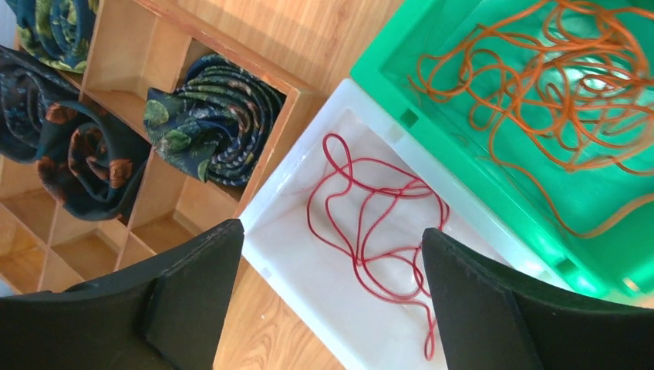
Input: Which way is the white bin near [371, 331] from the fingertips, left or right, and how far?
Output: 2.5 cm right
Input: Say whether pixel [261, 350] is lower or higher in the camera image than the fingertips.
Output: lower
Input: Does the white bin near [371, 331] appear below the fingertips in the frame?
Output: yes
